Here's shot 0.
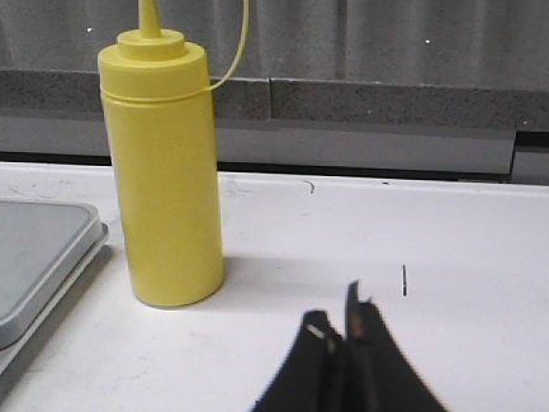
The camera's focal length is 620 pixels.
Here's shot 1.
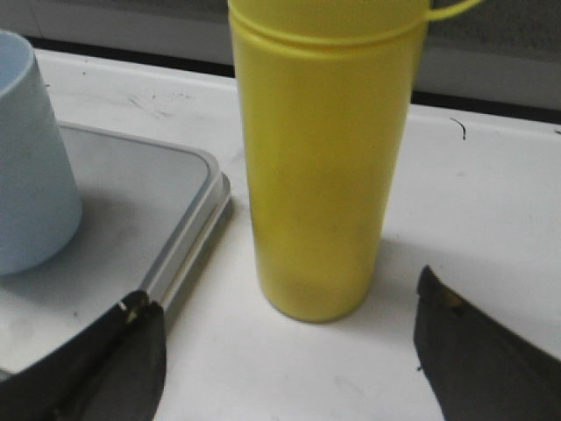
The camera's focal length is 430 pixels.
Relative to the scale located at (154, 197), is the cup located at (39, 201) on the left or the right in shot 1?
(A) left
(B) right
(A) left
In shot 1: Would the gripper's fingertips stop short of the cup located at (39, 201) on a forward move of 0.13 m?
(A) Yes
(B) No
(B) No
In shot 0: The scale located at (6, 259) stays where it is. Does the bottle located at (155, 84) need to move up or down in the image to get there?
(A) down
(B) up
(A) down
